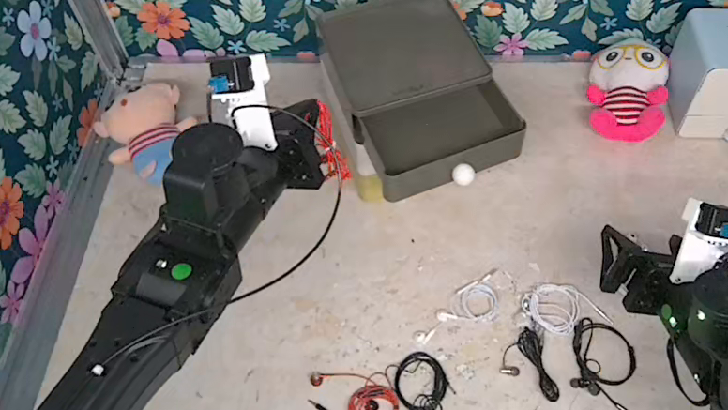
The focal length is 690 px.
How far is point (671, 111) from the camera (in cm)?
114.4
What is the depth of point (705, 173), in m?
1.082
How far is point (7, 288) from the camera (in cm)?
96.2
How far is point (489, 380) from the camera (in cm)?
87.3
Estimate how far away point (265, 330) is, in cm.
91.9
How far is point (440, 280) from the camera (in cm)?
96.4
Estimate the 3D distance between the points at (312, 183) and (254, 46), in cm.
62.4
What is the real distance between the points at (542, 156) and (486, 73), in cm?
24.6
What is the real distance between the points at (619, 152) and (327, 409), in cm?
59.3
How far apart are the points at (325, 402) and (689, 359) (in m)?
0.438
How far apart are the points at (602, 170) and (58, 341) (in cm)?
81.6
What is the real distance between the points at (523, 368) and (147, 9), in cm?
84.3
